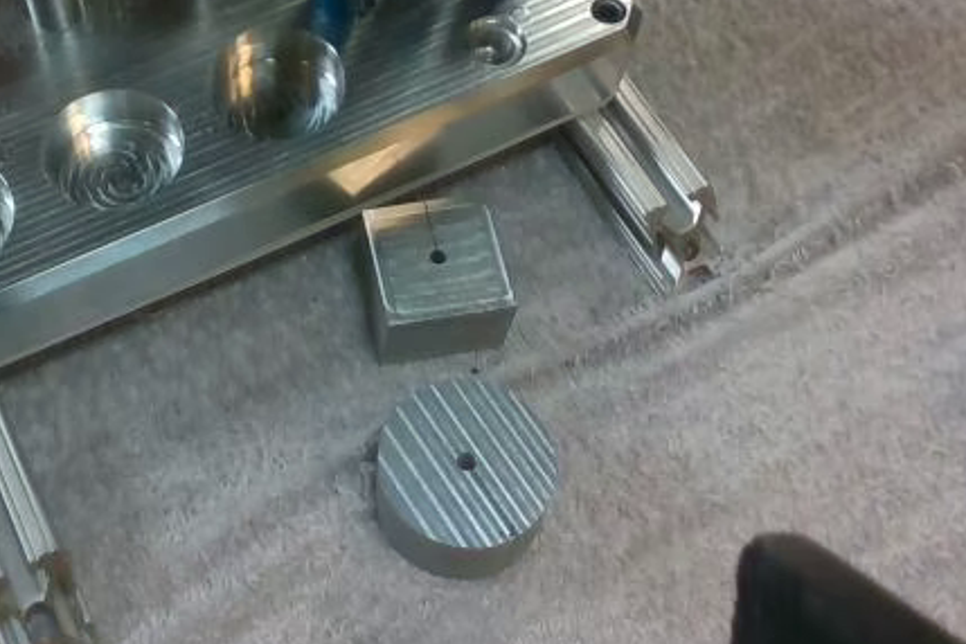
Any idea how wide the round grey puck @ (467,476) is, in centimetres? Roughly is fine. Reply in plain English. A gripper closing on the round grey puck @ (467,476) needs an opening of about 5 cm.
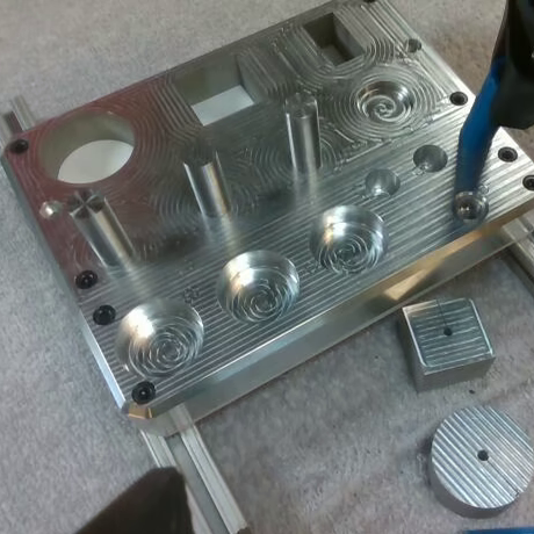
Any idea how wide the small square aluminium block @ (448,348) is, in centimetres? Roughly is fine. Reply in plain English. A gripper closing on the small square aluminium block @ (448,348) needs an opening of about 4 cm.
